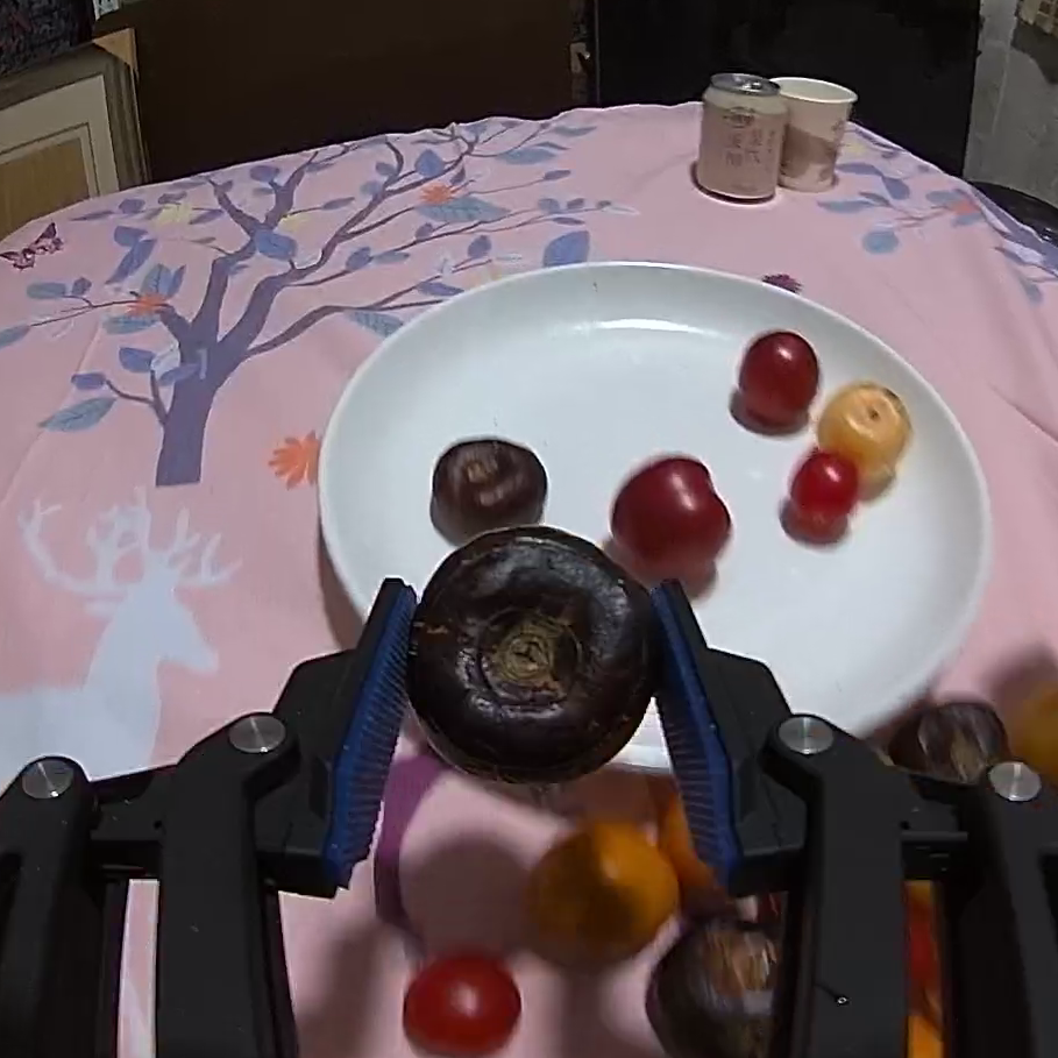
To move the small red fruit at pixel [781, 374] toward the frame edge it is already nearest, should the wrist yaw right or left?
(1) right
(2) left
2

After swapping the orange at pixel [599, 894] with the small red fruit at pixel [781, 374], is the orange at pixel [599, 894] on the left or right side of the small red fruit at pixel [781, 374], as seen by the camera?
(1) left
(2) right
2

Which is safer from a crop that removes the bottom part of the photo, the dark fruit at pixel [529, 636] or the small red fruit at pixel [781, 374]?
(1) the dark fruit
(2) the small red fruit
2

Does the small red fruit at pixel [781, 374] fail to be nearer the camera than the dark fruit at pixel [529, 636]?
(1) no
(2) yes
2

